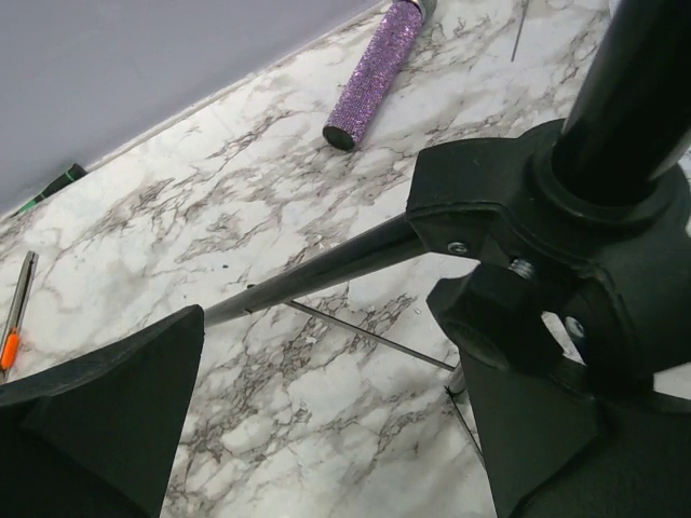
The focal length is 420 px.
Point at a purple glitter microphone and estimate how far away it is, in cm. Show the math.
Pixel: (390, 48)
Opposite edges: (360, 59), (393, 78)
Size in pixels = sqrt((393 - 360)^2 + (78 - 59)^2) = 38 px
True size: about 3.9 cm
Depth = focal length * true size / size in pixels = 420 * 3.9 / 38 = 43.1 cm
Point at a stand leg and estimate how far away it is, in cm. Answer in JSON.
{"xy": [392, 243], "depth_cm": 12.2}
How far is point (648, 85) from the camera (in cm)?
6.2
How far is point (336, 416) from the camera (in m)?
0.31
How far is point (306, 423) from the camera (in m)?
0.31
